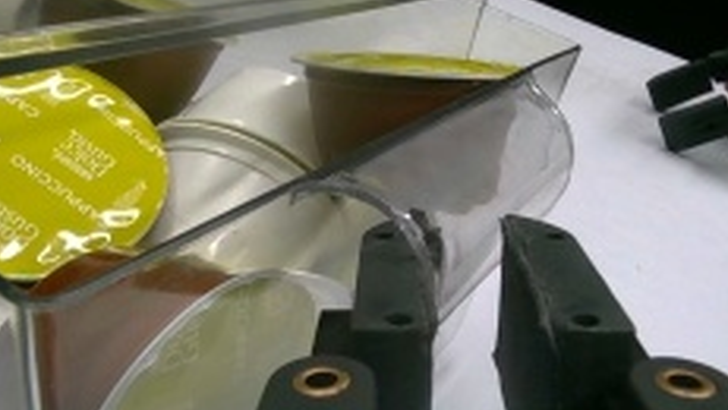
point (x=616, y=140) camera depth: 41.4 centimeters.
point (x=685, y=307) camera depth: 27.6 centimeters.
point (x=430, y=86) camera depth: 17.8 centimeters.
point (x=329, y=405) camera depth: 6.5 centimeters.
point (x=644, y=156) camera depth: 40.3 centimeters.
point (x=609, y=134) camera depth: 42.1 centimeters.
